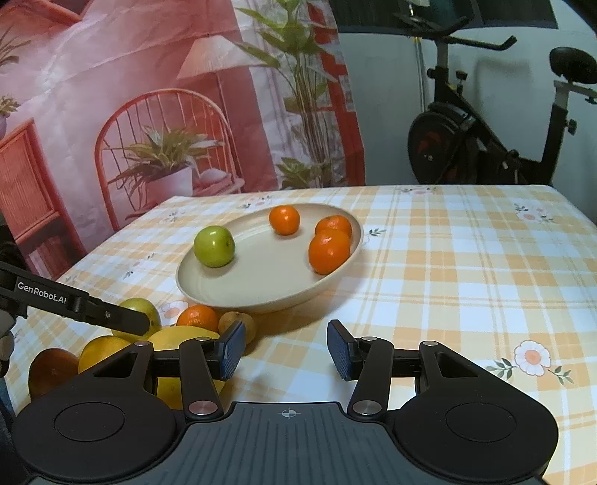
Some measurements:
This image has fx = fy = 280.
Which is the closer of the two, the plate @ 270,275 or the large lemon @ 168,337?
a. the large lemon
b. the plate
a.
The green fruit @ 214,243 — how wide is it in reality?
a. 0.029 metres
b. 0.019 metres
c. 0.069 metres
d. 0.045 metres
d.
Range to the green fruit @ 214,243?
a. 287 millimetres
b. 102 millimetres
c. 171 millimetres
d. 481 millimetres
a.
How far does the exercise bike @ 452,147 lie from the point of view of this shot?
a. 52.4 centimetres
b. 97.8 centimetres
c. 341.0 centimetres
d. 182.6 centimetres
b.
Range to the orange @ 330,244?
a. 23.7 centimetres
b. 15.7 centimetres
a.
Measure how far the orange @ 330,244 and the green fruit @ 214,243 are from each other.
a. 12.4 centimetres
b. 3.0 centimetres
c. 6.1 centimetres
a.
